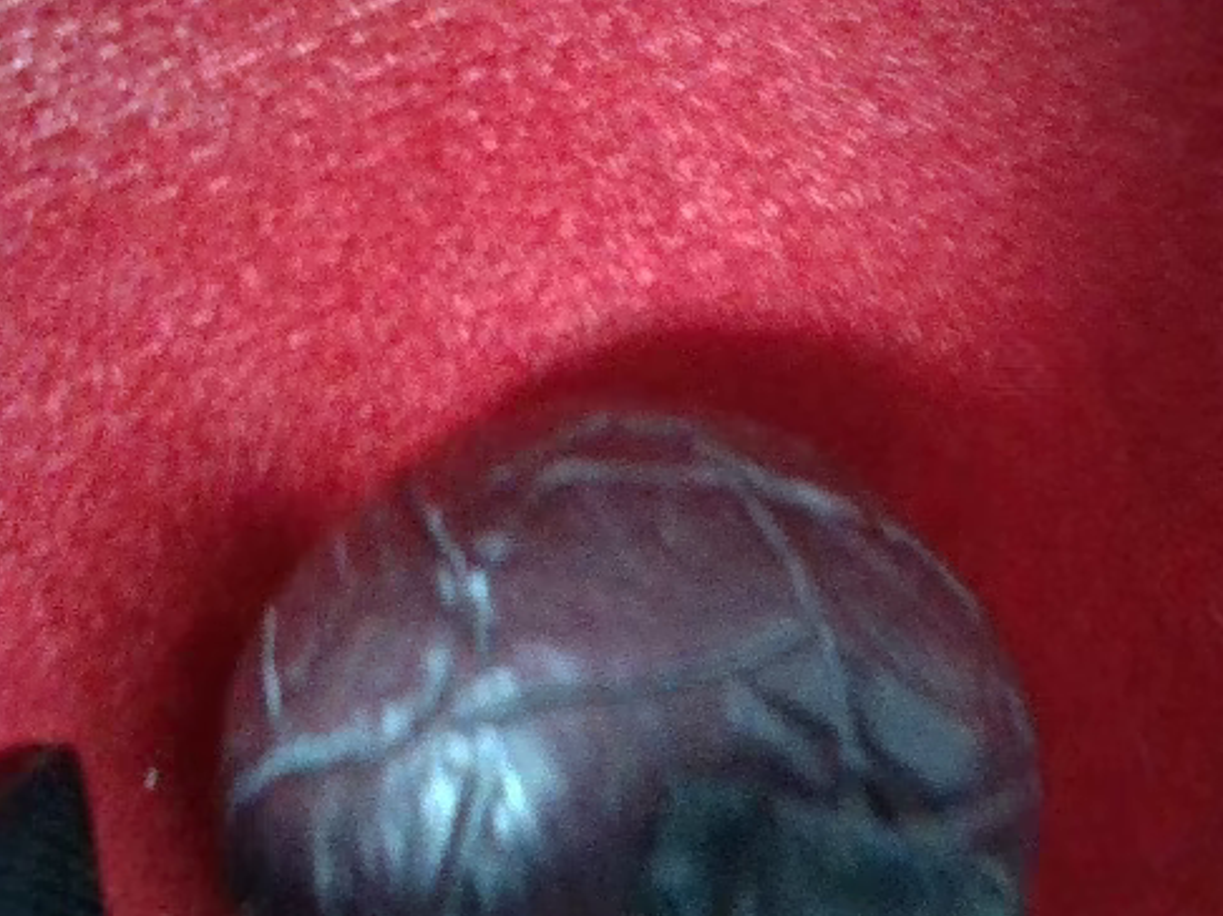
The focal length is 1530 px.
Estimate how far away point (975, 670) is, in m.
0.109
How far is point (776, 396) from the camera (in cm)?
14.5
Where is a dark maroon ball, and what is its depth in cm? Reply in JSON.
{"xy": [627, 753], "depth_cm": 9.5}
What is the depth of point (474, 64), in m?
0.135
